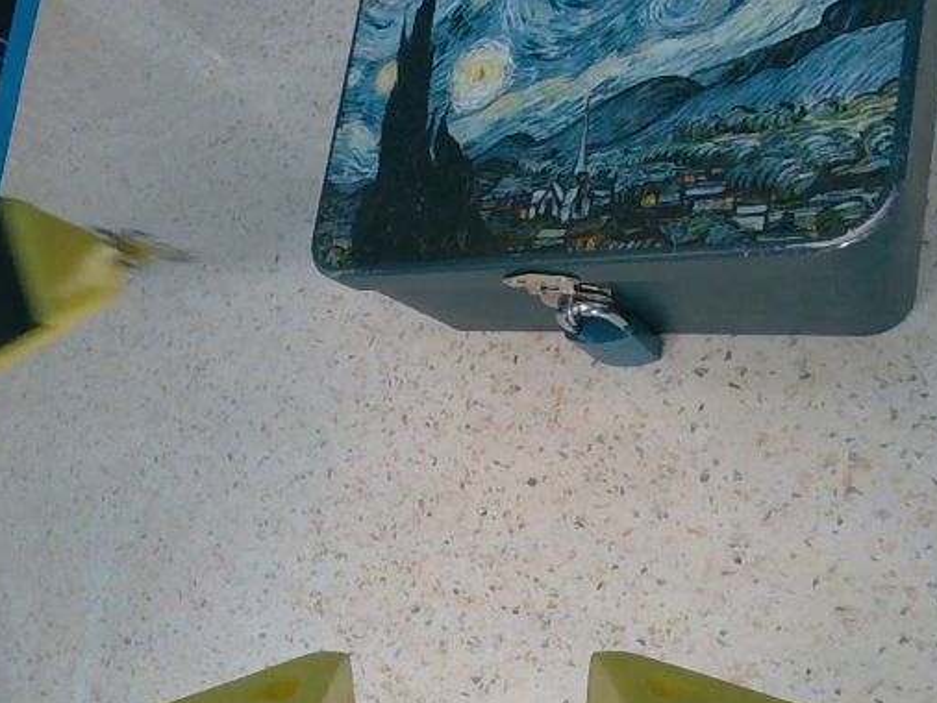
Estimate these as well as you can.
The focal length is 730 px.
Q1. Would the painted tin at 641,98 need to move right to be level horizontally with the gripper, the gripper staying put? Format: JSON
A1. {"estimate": false}

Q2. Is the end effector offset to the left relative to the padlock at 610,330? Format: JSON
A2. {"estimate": true}

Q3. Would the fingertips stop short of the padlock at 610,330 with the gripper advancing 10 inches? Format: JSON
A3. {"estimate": false}

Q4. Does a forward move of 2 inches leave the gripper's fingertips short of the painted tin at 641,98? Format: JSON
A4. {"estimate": true}

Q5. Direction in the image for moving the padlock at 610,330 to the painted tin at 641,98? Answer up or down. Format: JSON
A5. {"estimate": "up"}

